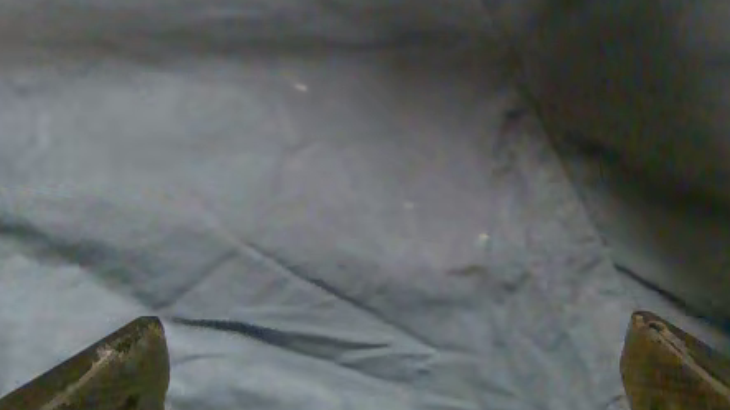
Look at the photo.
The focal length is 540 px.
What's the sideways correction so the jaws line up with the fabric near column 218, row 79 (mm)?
Left by 85 millimeters.
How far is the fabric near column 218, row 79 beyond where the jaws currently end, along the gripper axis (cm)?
18.2 centimeters.
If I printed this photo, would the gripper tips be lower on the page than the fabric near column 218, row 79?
Yes.
